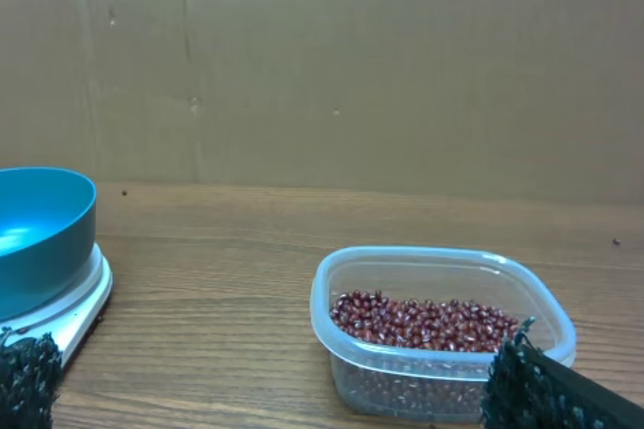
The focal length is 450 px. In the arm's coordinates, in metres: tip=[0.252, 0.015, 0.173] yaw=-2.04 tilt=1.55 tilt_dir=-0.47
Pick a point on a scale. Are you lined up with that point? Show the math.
Scale: at (69, 314)
Spot straight below the gripper: below the image
Error right in the image ≈ -0.165 m
Error up in the image ≈ 0.203 m
Image right, in the arm's axes = (cos(yaw), sin(yaw)) = (cos(-2.04), sin(-2.04)) = (-0.452, -0.892)
Image up, in the arm's axes = (-sin(yaw), cos(yaw)) = (0.892, -0.452)
Move = error right × image right + error up × image up = -0.165 × (-0.452, -0.892) + 0.203 × (0.892, -0.452) = (0.256, 0.055) m
Target = tip + move = (0.252, 0.015) + (0.256, 0.055) = (0.508, 0.070) m
Distance to move = √(0.256² + 0.055²) = 0.262 m
Lined up (within 0.02 m)? 0.262 ≥ 0.02, so no
